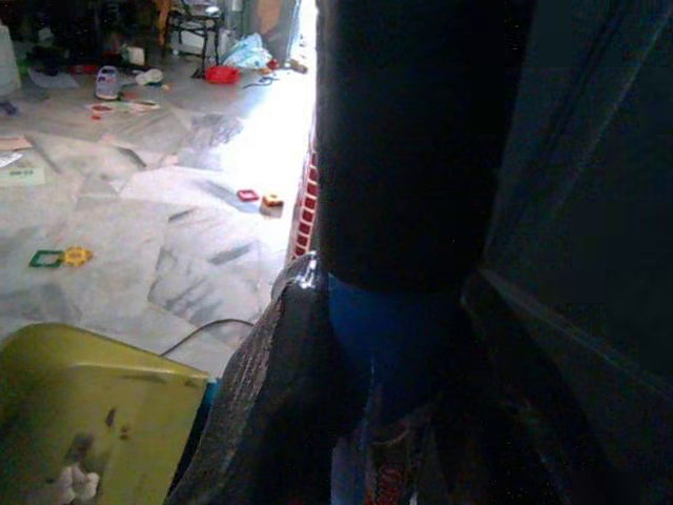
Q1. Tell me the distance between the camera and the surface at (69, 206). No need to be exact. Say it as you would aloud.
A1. One hundred thirty-five centimetres.

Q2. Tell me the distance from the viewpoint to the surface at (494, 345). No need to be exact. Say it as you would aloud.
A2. Six centimetres.

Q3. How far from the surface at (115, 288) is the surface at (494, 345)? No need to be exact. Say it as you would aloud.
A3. One hundred twenty-two centimetres.

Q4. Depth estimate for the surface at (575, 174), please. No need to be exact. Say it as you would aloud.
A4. Thirty-seven centimetres.

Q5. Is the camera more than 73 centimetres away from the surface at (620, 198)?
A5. Nope.

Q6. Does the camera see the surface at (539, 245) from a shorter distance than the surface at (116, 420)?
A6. Yep.

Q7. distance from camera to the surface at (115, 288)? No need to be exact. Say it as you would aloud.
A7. One hundred twelve centimetres.

